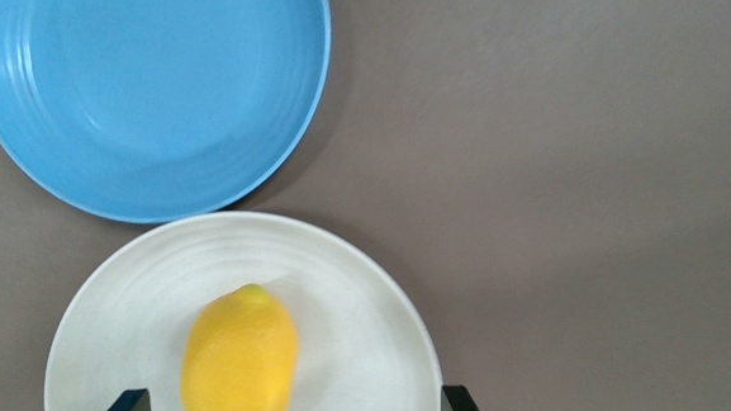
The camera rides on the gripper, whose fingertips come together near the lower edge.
The horizontal offset in the image from the tool tip to the lemon is 33 mm to the left.
In the gripper's forward direction, the gap from the tips to the lemon measures 81 mm.
